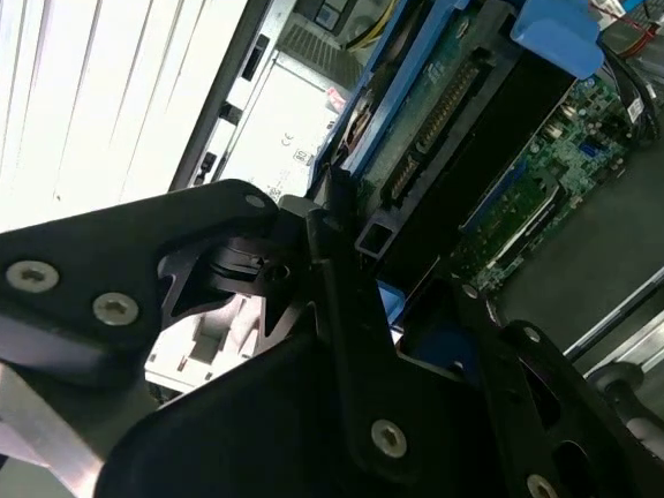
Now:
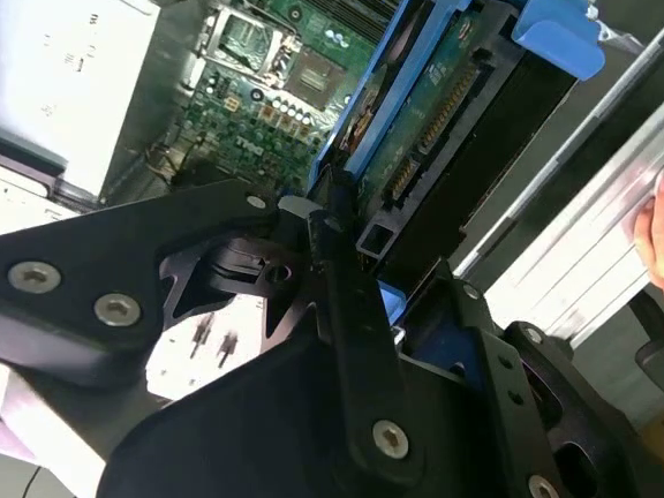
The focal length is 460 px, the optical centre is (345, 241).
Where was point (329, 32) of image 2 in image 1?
hidden
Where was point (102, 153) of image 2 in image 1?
hidden
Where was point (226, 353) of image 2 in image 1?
hidden
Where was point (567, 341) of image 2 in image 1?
[639, 366]
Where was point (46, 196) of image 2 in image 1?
hidden
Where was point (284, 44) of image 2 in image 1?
hidden
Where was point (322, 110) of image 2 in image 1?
hidden
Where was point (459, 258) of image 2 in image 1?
[600, 314]
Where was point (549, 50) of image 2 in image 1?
moved
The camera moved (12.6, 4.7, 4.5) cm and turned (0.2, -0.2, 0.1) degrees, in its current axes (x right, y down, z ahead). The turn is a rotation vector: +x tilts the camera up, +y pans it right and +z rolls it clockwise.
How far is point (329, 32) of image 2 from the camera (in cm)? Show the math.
In image 1: hidden, so can't triangulate
Estimated depth ≈ 36.7 cm
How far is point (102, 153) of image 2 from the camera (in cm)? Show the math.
In image 1: hidden, so can't triangulate
Estimated depth ≈ 28.1 cm
